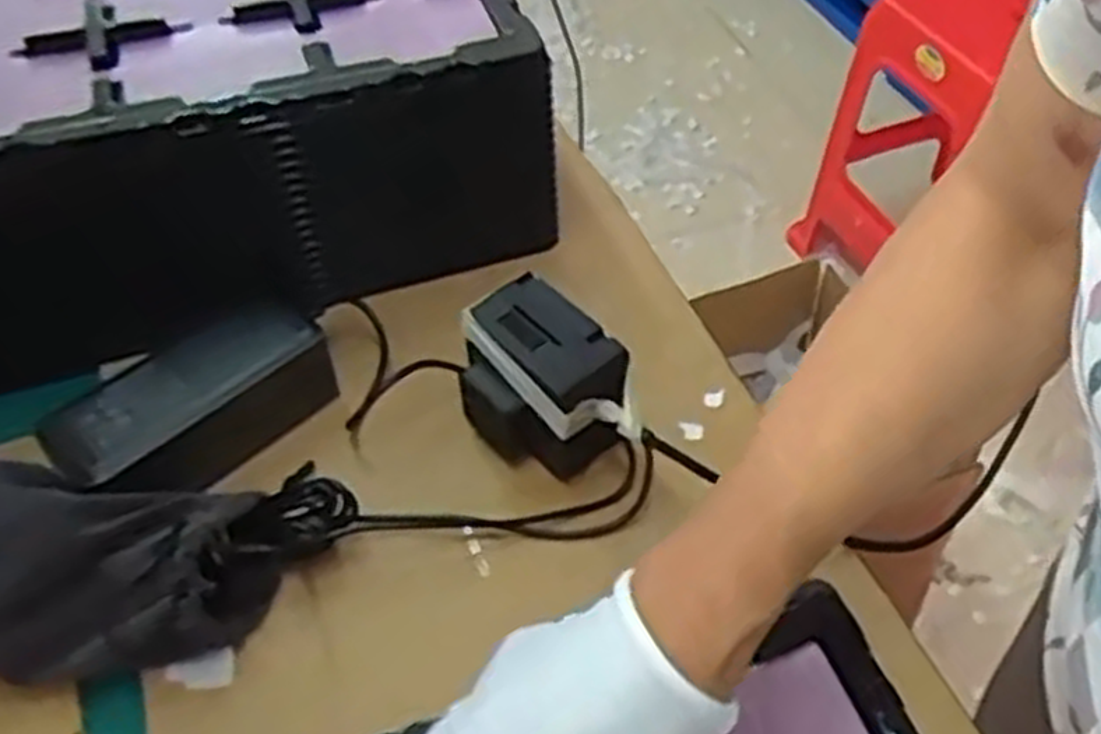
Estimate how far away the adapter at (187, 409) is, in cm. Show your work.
Endpoints: (73, 481), (324, 332)
Physical size ≈ 14.5 cm
Size in the image = √((324 - 73)² + (481 - 332)²) = 292 px
Focal length ≈ 1070 px
Distance from the camera = focal length × physical size / size in the image = 1070 × 14.5 / 292 = 53.1 cm
